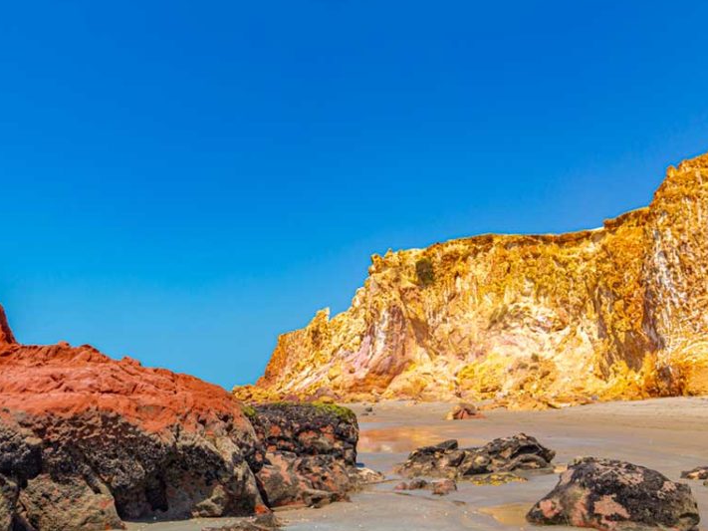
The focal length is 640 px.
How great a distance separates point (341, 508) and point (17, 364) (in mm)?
4424

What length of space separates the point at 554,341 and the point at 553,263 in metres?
5.00

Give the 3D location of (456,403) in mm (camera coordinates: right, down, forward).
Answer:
(5153, 7046, 32989)

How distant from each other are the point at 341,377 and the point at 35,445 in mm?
40175

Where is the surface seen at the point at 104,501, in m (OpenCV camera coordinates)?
(-2.44, 2.31, 6.03)

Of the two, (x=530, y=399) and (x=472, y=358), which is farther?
(x=472, y=358)

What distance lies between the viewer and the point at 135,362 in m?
8.05

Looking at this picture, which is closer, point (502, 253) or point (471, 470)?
point (471, 470)

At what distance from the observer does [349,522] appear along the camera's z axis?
6.62 metres

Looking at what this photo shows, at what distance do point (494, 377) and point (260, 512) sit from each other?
31998 millimetres

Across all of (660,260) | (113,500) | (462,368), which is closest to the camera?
(113,500)

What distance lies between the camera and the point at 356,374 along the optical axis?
147 ft

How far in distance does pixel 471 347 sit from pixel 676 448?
2880 cm

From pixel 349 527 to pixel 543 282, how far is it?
35.9 metres

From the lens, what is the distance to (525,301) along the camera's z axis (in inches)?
1592

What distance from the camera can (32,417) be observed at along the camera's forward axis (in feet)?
18.8

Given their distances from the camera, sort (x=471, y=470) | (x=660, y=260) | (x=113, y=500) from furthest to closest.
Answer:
(x=660, y=260) → (x=471, y=470) → (x=113, y=500)

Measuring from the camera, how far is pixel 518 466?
10737mm

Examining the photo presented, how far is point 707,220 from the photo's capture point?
27.7 m

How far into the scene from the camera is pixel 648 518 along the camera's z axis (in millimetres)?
6002

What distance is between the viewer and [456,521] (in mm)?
6637

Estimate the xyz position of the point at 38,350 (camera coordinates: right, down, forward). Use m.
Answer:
(-4.49, 1.21, 8.70)

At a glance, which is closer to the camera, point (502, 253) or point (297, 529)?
point (297, 529)
